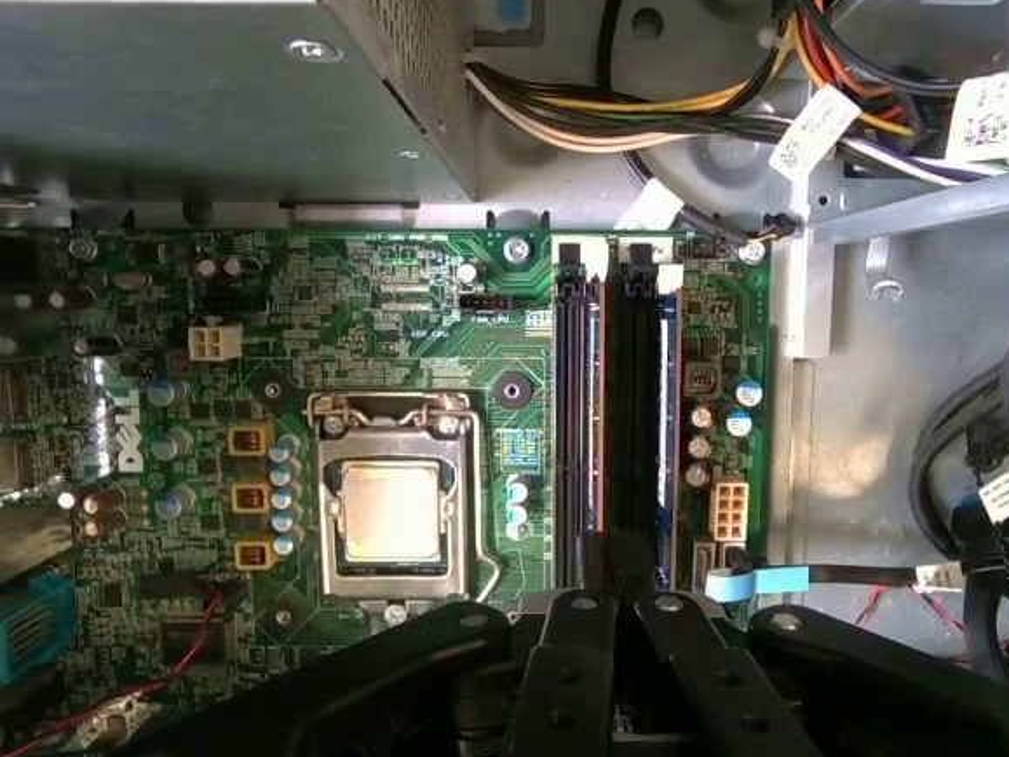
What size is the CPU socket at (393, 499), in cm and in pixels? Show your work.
Physical size: about 6.7 cm
Edge pixels: (393, 393), (393, 600)
Size in pixels = 600 - 393 = 207 px
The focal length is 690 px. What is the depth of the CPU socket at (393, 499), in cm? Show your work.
Depth = focal length * physical size / size in pixels = 690 * 6.7 / 207 = 22.3 cm
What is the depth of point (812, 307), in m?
0.220
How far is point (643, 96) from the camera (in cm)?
21.5
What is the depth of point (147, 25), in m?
0.074
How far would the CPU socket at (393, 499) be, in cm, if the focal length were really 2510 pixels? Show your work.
Depth = focal length * physical size / size in pixels = 2510 * 6.7 / 207 = 81.2 cm
